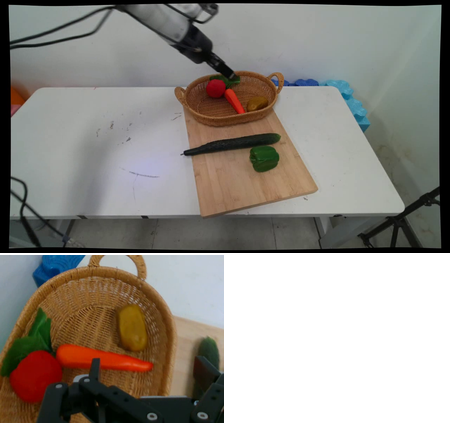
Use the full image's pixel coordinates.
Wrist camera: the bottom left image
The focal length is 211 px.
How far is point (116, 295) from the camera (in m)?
0.443
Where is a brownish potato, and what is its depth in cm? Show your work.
Pixel: (132, 328)
Edges: (128, 304), (136, 352)
Span in the image = √((136 − 128)² + (352 − 304)²) = 49 px
Physical span ≈ 9.1 cm
Depth = focal length × physical span ÷ span in the image = 211 × 9.1 ÷ 49 = 39.2 cm
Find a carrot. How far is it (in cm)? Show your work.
Pixel: (105, 358)
Edges: (56, 353), (148, 371)
Span in the image = √((148 − 56)² + (371 − 353)²) = 94 px
Physical span ≈ 16.8 cm
Depth = focal length × physical span ÷ span in the image = 211 × 16.8 ÷ 94 = 37.7 cm
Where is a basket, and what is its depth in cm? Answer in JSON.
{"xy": [87, 294], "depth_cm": 44.2}
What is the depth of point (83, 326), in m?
0.431
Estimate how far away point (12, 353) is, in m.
0.346
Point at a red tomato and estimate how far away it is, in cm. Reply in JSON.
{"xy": [33, 376], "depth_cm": 32.8}
